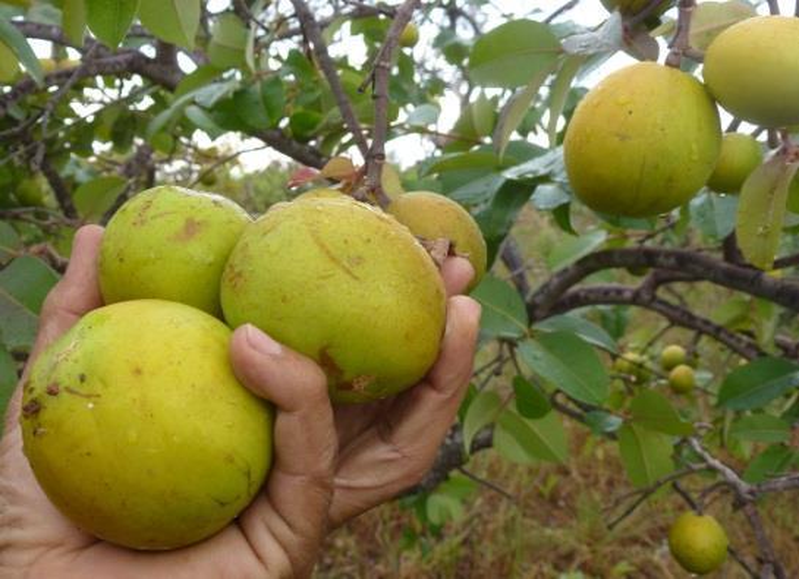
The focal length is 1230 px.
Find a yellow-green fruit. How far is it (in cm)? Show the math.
Location: (144, 425)
Edge pixels: (68, 332), (223, 525)
Apparent size = √((223 - 68)² + (525 - 332)²) = 248 px
Real size ≈ 7.9 cm
Depth = focal length · real size / apparent size = 1230 · 7.9 / 248 = 39.2 cm
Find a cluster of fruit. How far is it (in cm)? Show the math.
Location: (170, 349)
Edge pixels: (38, 477), (447, 200)
Apparent size = √((447 - 38)² + (477 - 200)²) = 494 px
Real size ≈ 16.3 cm
Depth = focal length · real size / apparent size = 1230 · 16.3 / 494 = 40.6 cm
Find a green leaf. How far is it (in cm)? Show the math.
Location: (513, 54)
Edge pixels: (469, 71), (556, 38)
Apparent size = √((556 - 469)² + (71 - 38)²) = 93 px
Real size ≈ 4.2 cm
Depth = focal length · real size / apparent size = 1230 · 4.2 / 93 = 55.5 cm
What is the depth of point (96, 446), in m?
0.383
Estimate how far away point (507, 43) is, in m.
0.554
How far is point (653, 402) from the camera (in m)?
0.665
